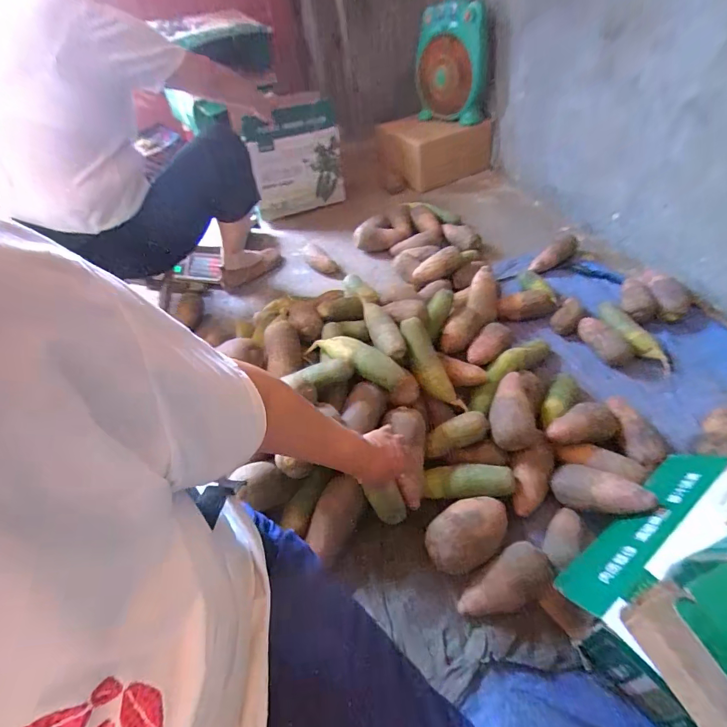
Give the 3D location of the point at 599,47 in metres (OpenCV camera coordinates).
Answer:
(0.581, -0.780, 0.980)

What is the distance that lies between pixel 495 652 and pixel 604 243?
111.9 cm

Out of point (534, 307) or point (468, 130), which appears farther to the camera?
point (468, 130)

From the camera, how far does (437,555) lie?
0.639 meters

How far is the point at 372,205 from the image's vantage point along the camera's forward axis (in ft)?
4.945

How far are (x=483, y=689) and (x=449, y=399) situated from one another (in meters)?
0.448

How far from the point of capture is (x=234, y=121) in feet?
3.695

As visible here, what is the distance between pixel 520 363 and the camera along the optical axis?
843 mm

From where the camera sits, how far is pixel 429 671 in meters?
0.598

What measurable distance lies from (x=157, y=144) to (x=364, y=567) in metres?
1.422

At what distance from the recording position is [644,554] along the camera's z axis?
1.821 ft

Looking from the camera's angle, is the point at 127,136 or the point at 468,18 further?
the point at 468,18

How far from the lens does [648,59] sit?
2.997ft

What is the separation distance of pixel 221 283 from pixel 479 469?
91.5 centimetres

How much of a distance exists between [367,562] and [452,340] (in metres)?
0.467

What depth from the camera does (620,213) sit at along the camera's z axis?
112.6cm

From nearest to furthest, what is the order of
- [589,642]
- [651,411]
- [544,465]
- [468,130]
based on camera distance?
[589,642]
[544,465]
[651,411]
[468,130]

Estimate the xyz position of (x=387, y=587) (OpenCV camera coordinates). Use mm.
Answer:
(40, 377, 670)

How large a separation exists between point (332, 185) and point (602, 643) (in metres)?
1.434

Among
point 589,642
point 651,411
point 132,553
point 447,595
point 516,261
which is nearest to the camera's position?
point 132,553

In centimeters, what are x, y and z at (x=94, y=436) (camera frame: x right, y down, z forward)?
(-10.3, 2.8, 15.2)

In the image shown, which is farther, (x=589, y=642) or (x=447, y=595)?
(x=447, y=595)

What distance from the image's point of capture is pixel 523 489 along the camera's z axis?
0.708 m
